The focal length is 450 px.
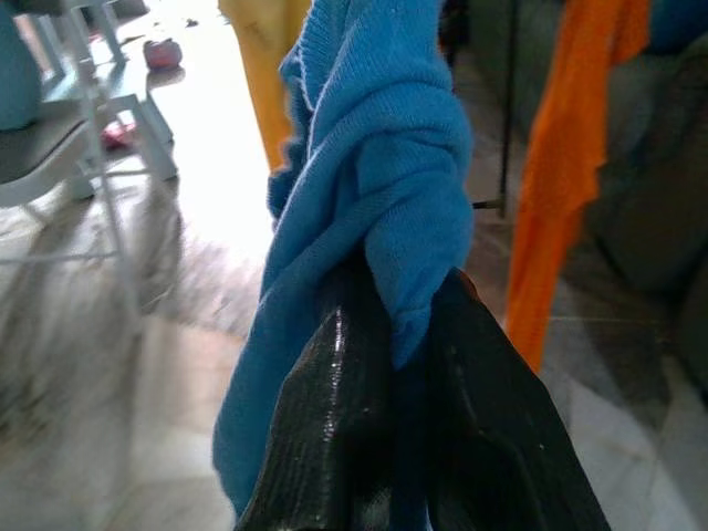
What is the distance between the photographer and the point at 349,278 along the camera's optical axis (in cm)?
7.6

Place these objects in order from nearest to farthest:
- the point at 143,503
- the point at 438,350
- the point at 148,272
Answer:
the point at 438,350, the point at 143,503, the point at 148,272

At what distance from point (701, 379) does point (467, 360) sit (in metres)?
0.969

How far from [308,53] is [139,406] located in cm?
91.7

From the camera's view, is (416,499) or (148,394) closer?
(416,499)

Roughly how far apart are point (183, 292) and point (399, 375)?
1064mm

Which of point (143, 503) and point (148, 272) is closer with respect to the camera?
point (143, 503)

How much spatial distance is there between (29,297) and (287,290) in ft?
4.050

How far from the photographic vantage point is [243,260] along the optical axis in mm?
1110

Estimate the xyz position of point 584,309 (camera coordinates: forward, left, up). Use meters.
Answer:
(0.928, -0.481, -0.099)

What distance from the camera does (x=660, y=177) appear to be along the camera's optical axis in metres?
0.816

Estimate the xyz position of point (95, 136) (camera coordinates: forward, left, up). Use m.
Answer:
(0.872, 0.504, 0.245)

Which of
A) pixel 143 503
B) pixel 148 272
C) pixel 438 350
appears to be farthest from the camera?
pixel 148 272

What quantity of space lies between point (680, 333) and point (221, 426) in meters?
0.967

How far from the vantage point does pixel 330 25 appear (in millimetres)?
93

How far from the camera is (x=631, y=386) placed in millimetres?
821

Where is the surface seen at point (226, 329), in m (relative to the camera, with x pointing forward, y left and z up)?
(0.966, 0.274, -0.145)

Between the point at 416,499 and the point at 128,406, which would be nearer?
the point at 416,499

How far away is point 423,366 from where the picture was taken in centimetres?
6.8

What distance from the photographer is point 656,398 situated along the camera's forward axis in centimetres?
80.6

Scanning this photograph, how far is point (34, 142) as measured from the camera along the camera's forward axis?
810 millimetres

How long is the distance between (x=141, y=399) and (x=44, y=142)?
509mm

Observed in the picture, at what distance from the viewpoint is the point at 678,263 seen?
80.6 cm
